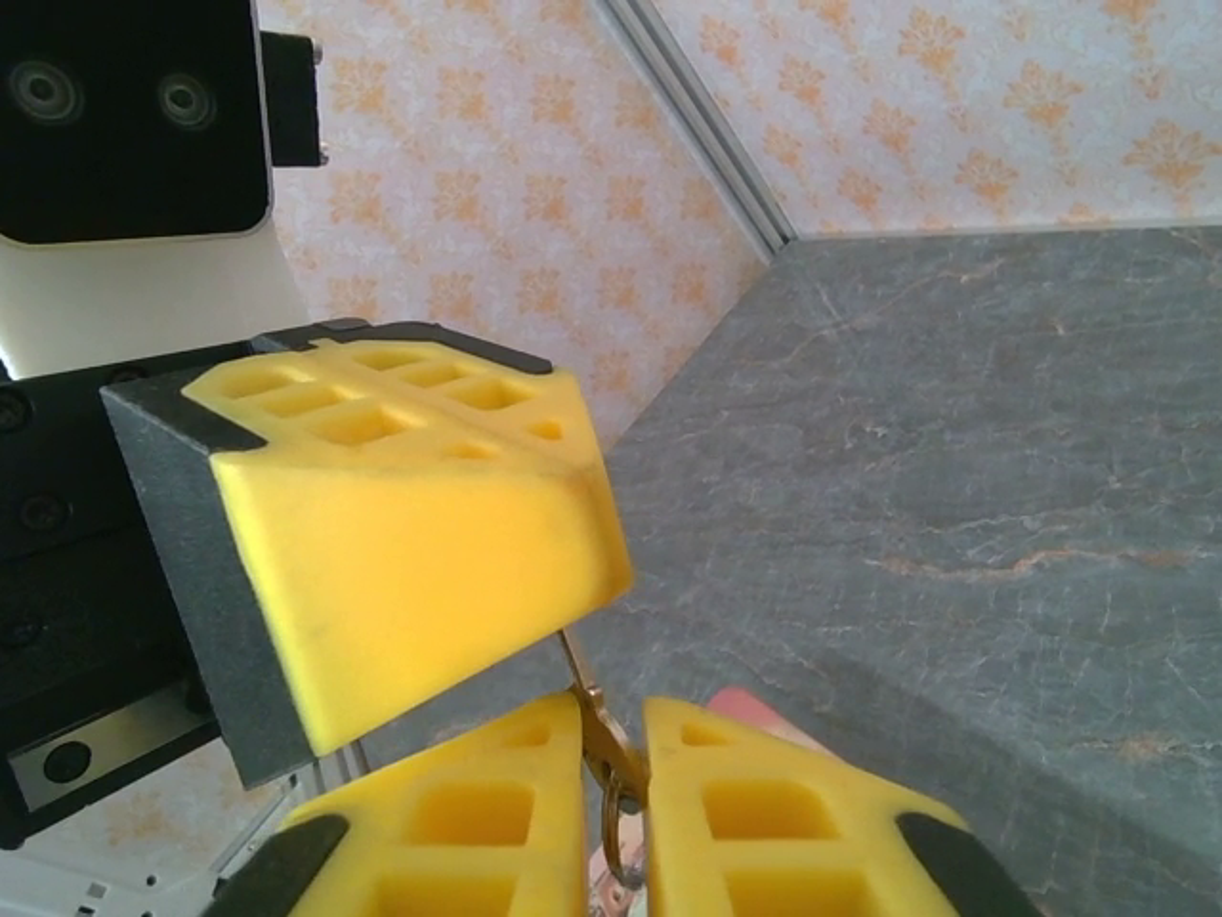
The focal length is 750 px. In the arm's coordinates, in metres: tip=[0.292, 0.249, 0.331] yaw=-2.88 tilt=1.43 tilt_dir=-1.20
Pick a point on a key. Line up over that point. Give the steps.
Key: at (598, 723)
Going straight down, the gripper lands at: (621, 733)
Offset right in the image ≈ 0.002 m
Offset up in the image ≈ -0.003 m
Image right, in the arm's axes = (cos(yaw), sin(yaw)) = (cos(-2.88), sin(-2.88)) = (-0.966, -0.259)
Image up, in the arm's axes = (-sin(yaw), cos(yaw)) = (0.259, -0.966)
Move = offset right × image right + offset up × image up = 0.002 × (-0.966, -0.259) + (-0.003) × (0.259, -0.966) = (-0.003, 0.002) m
New position = tip + move = (0.292, 0.249) + (-0.003, 0.002) = (0.289, 0.251) m
Distance to move = √((-0.003)² + 0.002²) = 0.004 m
Lined up to begin with (within 0.02 m)? 0.004 < 0.02, so yes
